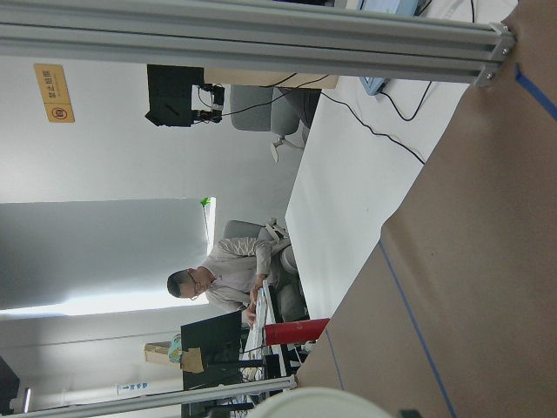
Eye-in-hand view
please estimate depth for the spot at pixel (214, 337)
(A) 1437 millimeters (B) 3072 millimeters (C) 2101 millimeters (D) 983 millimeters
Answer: (C)
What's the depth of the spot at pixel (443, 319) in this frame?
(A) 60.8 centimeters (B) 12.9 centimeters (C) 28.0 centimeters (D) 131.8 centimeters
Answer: (A)
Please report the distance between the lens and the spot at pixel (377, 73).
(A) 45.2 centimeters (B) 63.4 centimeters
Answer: (A)
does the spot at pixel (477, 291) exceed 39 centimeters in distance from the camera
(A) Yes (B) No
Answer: (A)
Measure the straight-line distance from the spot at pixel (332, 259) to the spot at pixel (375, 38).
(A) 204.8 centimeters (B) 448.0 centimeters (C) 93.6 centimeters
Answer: (C)
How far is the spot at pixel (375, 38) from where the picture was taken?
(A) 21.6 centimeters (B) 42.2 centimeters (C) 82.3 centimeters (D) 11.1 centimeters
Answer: (B)
